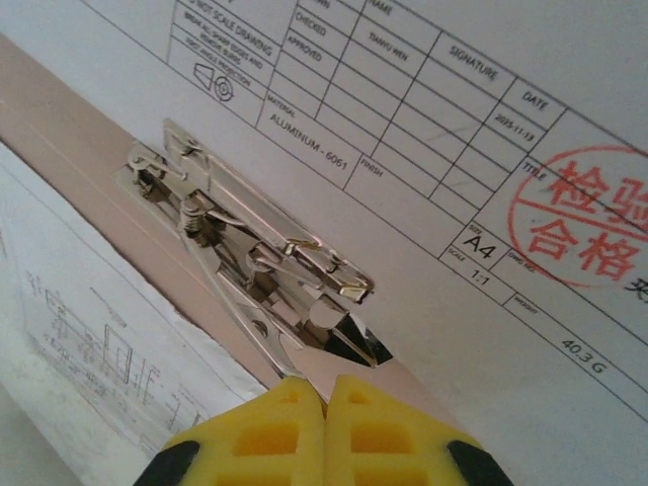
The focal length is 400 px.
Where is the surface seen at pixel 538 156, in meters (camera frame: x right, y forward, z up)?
(0.034, 0.062, 0.014)

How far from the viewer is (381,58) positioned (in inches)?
2.69

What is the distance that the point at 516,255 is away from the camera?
0.232 feet

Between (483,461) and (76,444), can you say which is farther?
(76,444)

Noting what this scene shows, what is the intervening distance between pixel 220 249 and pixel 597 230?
0.095m

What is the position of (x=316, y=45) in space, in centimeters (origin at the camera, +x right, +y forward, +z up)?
(-0.1, 7.4, 3.7)

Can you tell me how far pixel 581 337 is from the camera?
7.1 centimetres

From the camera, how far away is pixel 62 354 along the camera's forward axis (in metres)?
0.274

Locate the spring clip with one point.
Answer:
(253, 253)

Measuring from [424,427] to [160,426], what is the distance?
21.0 centimetres

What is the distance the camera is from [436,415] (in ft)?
0.332

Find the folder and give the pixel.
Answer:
[61,111]

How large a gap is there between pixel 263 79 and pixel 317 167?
2.1cm

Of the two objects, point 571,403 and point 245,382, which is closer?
point 571,403

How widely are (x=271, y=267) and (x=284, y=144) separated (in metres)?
0.037

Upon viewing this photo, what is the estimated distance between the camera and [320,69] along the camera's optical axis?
7.5 centimetres

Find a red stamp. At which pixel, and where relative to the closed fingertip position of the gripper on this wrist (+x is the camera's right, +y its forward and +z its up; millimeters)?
[592, 228], offset (42, -30, 39)

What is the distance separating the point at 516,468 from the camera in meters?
0.094

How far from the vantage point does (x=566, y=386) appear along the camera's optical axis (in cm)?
7.7

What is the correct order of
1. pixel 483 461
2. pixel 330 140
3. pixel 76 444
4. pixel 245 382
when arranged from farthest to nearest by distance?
pixel 76 444 → pixel 245 382 → pixel 330 140 → pixel 483 461
